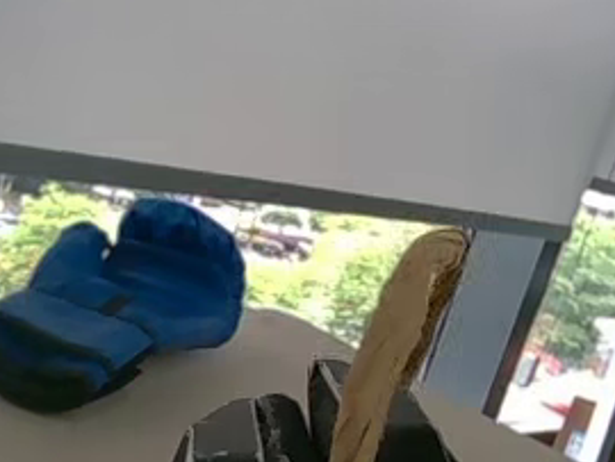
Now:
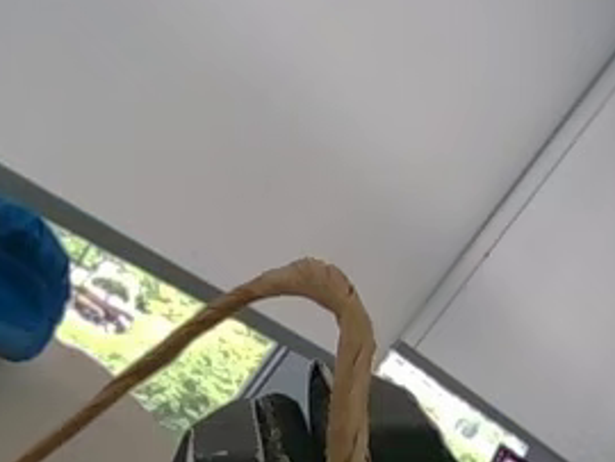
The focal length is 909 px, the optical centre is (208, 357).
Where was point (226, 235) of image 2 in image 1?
[375, 145]
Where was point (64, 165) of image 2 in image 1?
[197, 139]
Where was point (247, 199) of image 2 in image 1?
[383, 101]
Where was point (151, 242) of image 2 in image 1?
[299, 180]
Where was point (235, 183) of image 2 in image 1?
[367, 90]
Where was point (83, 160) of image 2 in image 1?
[212, 128]
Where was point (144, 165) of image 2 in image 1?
[272, 109]
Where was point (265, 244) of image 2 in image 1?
[417, 138]
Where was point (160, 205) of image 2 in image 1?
[301, 142]
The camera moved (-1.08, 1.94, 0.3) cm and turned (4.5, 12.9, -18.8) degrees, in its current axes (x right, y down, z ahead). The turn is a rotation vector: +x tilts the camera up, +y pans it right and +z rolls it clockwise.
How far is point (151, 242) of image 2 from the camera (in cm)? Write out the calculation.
In image 1: (299, 180)
Lens distortion: small
With the camera's turn undone = (299, 180) rotated by (-4.5, -12.9, 18.8) degrees = (137, 258)
Shift in y = 258 - 242 = 16 px
Pixels from centre = 258 - 357 = -99 px
Depth = (focal length * move down - pixels from centre * move ahead) / shift = (909 * 1.94 - (-99) * 0.3) / 16 = (1763.46 - (-29.7)) / 16 = 1793.16 / 16 = 112.1 cm
